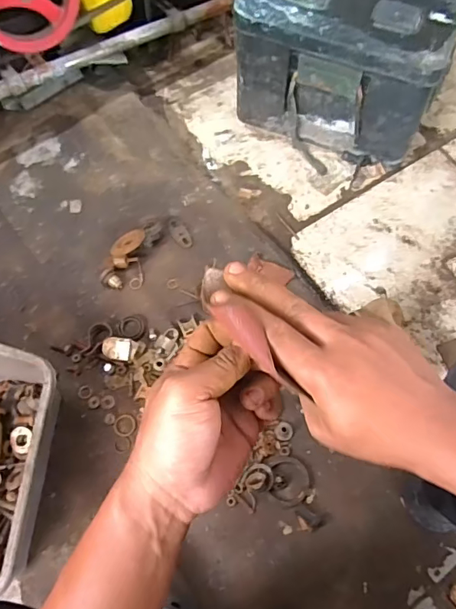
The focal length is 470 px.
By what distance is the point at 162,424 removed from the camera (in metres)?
0.267

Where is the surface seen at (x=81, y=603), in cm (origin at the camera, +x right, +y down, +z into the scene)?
(-7.8, 16.0, 24.2)

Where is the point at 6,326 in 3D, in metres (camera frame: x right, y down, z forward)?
(-0.373, 0.041, 0.820)

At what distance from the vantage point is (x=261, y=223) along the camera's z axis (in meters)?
0.909

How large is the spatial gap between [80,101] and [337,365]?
36.72 inches

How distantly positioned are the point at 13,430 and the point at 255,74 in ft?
2.373

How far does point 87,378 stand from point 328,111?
2.146 ft

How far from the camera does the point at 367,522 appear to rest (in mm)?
653

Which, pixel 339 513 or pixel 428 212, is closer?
pixel 339 513

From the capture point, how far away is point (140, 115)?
0.968 meters

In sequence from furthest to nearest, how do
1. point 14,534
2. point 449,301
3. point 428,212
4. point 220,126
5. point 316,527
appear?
point 220,126 → point 428,212 → point 449,301 → point 316,527 → point 14,534

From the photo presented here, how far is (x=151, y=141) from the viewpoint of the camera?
3.134ft

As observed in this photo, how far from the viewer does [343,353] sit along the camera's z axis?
0.268m

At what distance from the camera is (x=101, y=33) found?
0.935 m

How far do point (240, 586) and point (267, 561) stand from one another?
0.051 m

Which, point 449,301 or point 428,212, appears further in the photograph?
point 428,212

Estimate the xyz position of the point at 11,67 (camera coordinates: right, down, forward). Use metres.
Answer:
(-0.368, -0.400, 0.877)

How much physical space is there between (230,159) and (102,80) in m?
0.307

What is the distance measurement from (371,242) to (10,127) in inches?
28.63

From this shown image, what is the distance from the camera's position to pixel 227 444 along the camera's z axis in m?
0.305

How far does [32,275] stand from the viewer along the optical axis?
0.851m

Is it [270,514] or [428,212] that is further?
[428,212]

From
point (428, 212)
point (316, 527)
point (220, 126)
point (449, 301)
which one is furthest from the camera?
point (220, 126)
